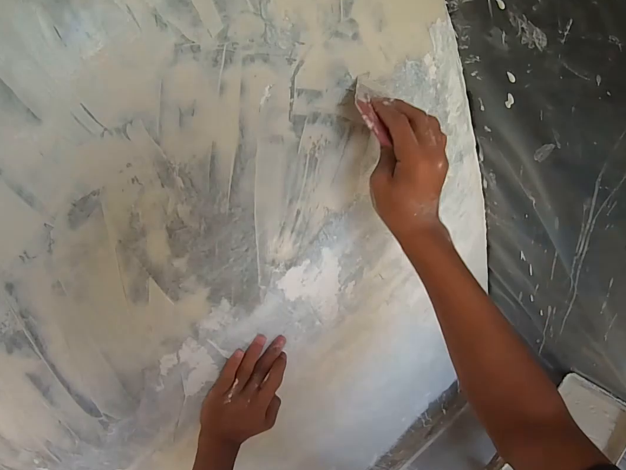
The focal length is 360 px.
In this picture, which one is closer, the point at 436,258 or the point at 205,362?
the point at 436,258

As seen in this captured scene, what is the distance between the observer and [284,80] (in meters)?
0.327

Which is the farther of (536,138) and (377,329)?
(377,329)

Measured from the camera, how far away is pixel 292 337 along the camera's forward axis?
1.582ft

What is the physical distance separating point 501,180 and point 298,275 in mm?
379

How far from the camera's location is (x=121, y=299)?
323 mm

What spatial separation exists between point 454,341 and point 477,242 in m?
0.419

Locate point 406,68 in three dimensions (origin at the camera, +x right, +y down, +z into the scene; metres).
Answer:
(0.110, -0.202, 0.396)

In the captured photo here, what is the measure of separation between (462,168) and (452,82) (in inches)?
5.81

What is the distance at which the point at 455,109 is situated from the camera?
1.565ft

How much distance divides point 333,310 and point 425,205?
228 mm

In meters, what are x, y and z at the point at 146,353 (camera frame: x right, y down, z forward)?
(-0.189, 0.132, 0.364)

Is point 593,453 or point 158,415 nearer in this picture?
point 593,453

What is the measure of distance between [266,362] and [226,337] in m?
0.068

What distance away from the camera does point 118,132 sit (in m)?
0.264

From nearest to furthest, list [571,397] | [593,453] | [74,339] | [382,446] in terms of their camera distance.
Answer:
[593,453], [74,339], [571,397], [382,446]

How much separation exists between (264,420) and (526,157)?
53.5cm

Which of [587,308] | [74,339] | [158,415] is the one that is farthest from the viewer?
[587,308]

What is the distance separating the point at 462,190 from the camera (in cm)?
56.3

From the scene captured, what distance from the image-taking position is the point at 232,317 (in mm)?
411

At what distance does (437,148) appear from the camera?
332 millimetres

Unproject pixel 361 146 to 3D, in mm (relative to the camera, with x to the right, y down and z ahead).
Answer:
(56, -103, 413)

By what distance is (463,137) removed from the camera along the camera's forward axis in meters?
0.511
